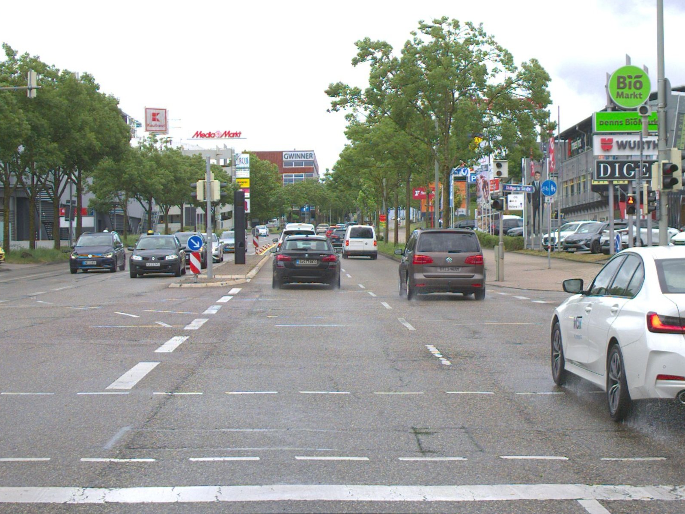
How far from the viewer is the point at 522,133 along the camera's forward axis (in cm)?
5582

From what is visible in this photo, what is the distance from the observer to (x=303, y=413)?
39.4ft

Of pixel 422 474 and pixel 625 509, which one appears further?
pixel 422 474

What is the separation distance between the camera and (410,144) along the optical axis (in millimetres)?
68852

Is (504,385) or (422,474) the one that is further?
(504,385)

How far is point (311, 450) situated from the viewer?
10.1m

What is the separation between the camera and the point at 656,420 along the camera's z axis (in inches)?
443

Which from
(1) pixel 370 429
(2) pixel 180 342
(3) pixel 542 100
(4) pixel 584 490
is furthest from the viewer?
(3) pixel 542 100

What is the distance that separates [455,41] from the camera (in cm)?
5658

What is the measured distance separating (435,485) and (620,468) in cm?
158

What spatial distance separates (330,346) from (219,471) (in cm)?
974

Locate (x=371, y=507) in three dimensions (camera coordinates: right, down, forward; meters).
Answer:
(0.16, 1.36, 8.04)

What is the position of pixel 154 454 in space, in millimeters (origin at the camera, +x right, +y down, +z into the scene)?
(-1282, 1338, 9992)

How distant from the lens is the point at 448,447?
1032 cm

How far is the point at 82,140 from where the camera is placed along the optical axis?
256ft

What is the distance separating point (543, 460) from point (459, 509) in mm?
1809

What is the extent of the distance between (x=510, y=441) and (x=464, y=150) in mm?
59535

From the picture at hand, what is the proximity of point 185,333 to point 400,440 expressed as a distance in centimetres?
1085

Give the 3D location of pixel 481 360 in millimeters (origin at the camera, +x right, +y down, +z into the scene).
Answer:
(1648, 1212, 17340)

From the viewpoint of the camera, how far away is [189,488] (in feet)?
28.1

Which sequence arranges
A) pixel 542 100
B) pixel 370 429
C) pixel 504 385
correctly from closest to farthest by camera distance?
pixel 370 429 → pixel 504 385 → pixel 542 100

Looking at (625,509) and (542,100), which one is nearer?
(625,509)

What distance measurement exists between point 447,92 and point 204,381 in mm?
45452
